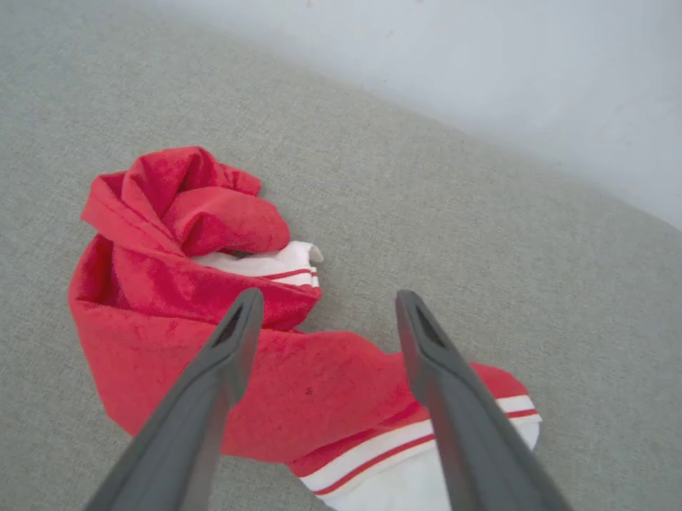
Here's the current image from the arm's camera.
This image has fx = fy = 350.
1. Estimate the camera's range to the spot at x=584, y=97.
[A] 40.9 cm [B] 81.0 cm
A
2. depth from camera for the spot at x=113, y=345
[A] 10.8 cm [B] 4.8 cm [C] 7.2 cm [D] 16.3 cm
D
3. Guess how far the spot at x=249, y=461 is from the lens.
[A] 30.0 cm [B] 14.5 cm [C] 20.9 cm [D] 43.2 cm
C
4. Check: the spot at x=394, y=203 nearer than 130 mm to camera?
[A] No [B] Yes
A
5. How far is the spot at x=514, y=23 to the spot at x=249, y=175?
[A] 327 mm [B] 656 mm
A
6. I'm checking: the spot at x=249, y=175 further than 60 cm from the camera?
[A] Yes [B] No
B
